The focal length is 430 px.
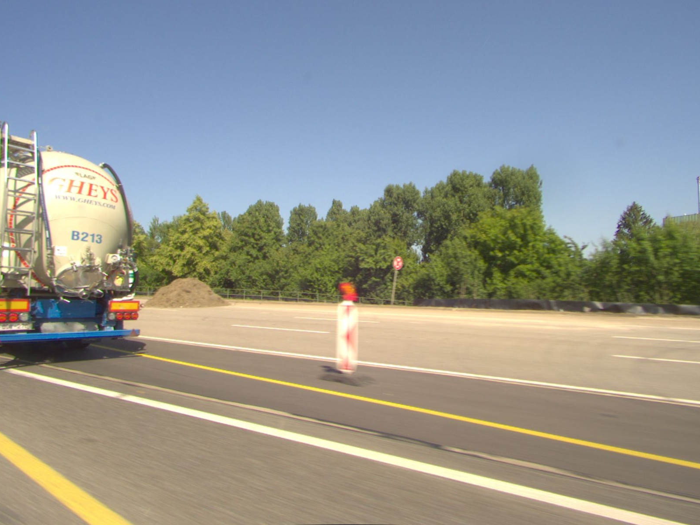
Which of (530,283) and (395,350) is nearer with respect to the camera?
(395,350)

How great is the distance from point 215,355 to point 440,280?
2603 centimetres

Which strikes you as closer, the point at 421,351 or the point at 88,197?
the point at 88,197

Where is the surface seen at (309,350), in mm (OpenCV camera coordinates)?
(-981, 2081, 10494)

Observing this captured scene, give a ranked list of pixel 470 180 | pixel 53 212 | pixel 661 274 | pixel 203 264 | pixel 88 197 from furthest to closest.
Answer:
1. pixel 470 180
2. pixel 203 264
3. pixel 661 274
4. pixel 88 197
5. pixel 53 212

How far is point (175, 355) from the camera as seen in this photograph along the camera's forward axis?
30.1 feet

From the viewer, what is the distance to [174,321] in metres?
17.1

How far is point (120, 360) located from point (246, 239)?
38.0 metres

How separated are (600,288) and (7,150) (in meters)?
27.4

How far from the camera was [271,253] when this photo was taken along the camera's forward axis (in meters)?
43.2

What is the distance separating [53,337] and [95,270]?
4.81 meters

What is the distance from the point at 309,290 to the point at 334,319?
23.0m

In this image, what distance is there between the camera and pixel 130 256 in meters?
7.39

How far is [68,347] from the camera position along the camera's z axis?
31.8 feet

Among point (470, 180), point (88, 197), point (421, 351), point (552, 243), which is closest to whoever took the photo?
point (88, 197)

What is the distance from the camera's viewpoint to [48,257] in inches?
251

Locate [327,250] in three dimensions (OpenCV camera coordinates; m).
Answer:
(-2.11, -1.09, 40.36)

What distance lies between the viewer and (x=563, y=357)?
9817mm

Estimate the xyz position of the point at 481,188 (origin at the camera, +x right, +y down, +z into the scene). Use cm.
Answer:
(1939, -1039, 6359)

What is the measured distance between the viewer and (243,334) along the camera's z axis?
526 inches

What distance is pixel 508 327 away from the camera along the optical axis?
50.9 ft

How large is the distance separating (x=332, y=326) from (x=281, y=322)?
8.28 feet

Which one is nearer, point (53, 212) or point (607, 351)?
point (53, 212)
